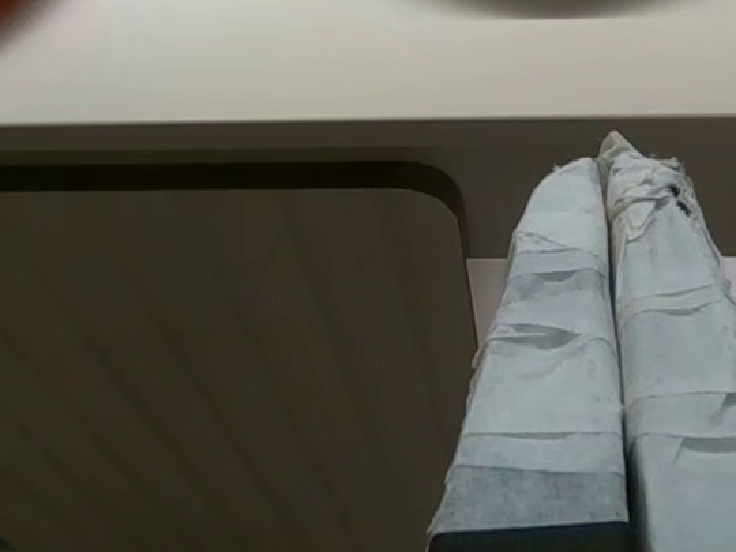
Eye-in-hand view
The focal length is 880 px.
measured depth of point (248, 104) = 348 mm
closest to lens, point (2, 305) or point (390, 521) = point (2, 305)
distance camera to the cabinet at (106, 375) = 519 mm
